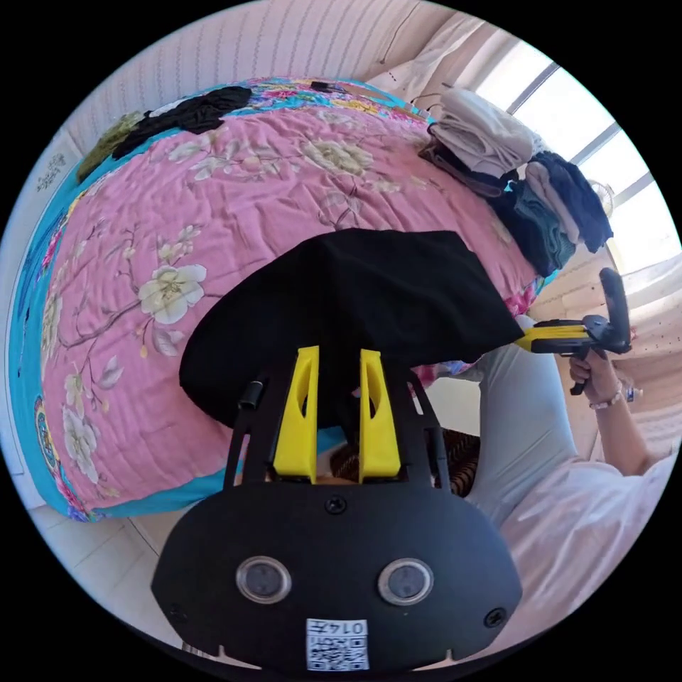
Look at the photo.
How far from the camera would you say the pink flowered quilt at pixel <234, 185> is? Tell me briefly.
Answer: Looks like 9.8 in.
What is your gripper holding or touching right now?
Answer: The yellow-tipped gripper appears to be touching a piece of black fabric.
How far are the surface at <198, 213> and the surface at <491, 212> from each other? Tell me briefly.
Answer: About 28.6 in apart.
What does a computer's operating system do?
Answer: It manages the computer's hardware and lets other programs run on it.
From this vantage point, how far off is the surface at <198, 213>? Tell me briefly.
Answer: Close to 8.6 in.
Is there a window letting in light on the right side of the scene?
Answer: Yes, there is.
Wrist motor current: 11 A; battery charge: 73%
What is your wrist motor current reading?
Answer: 11 A
Quick check: how far is the surface at <387, 454> from the pink flowered quilt at pixel <234, 185>? Tell me briefly.
Answer: They're about 16.8 in apart.
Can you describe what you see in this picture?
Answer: A fisheye view shows a bed with a pink floral cover, a pile of folded clothes, and a person using hand-held grippers with yellow tips to handle a black cloth.
